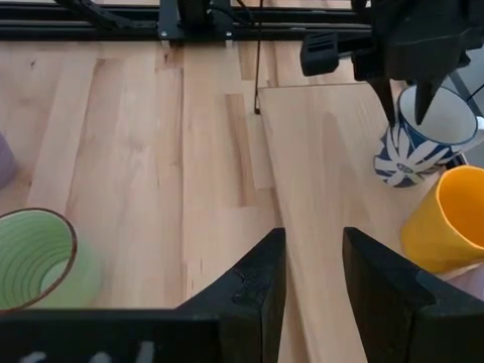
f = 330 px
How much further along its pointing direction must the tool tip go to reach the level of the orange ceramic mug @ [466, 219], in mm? 218 millimeters
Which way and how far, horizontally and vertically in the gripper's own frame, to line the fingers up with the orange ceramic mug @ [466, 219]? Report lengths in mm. 181 millimeters right and 102 millimeters down
